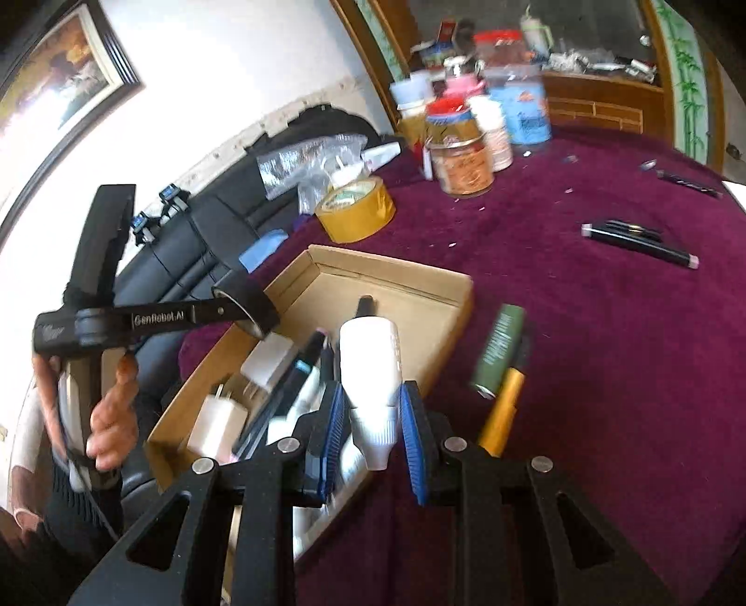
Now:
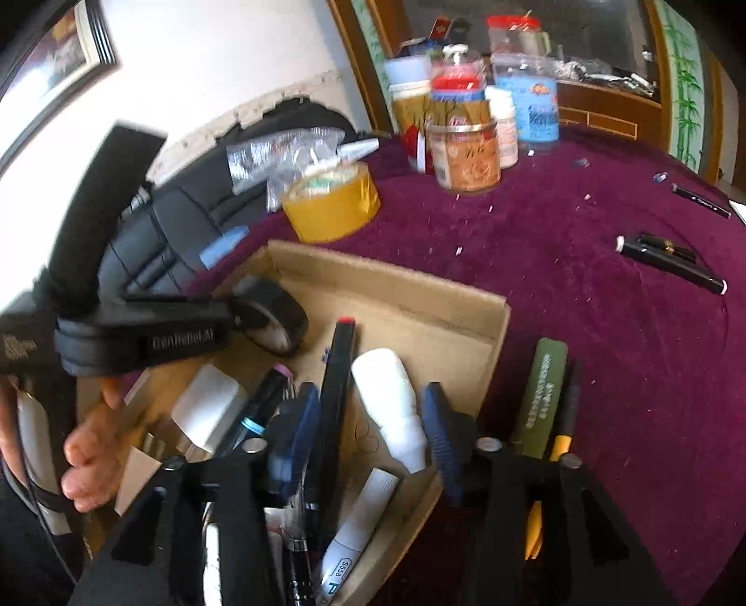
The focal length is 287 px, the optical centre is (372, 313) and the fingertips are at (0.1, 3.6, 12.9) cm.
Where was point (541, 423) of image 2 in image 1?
[498, 361]
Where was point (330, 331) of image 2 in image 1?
[355, 306]
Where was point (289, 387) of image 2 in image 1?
[327, 343]
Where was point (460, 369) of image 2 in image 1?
[438, 326]
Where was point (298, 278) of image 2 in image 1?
[332, 270]
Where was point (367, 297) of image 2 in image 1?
[381, 281]
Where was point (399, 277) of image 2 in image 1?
[400, 265]
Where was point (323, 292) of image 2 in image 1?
[351, 279]
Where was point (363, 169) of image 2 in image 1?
[379, 182]
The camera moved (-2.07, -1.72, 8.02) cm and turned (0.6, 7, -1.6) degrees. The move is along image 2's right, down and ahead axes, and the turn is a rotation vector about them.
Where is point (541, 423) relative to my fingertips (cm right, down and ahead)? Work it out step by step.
Match in image 1: (498, 361)
Lens distortion: too large to triangulate
Depth by eye ≈ 12.0 cm
Right of the camera ≈ 8.6 cm
Down from the camera ≈ 5.6 cm
Offset = (right, down, depth) − fingertips = (8.6, 5.6, 12.0) − (0.1, 3.6, 12.9) = (8.5, 2.0, -0.9) cm
Would closing now pinch that exact spot? no
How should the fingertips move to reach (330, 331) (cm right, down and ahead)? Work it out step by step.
Match in image 1: (355, 306)
Lens distortion: small
Without the rotation = (355, 306) rotated by (-0.6, -7, 1.6) degrees = (320, 308)
Disparity in y = 308 − 331 = -23 px
Pixels from centre = 308 − 313 = -5 px
Depth = (focal length × move down − pixels from centre × move ahead) ÷ disparity = (287 × (-1.72) − (-5) × 8.02) ÷ (-23) = (-493.64 − (-40.1)) ÷ (-23) = -453.54 ÷ (-23) = 19.7 cm
Right of the camera = (x − centre x) × depth ÷ focal length = (330 − 372) × 19.7 ÷ 287 = -2.9 cm
Down from the camera = (y − centre y) × depth ÷ focal length = (331 − 313) × 19.7 ÷ 287 = 1.2 cm
Offset = (right, down, depth) − fingertips = (-2.9, 1.2, 19.7) − (0.1, 3.6, 12.9) = (-3.0, -2.4, 6.8) cm
Would closing now pinch that exact spot? no
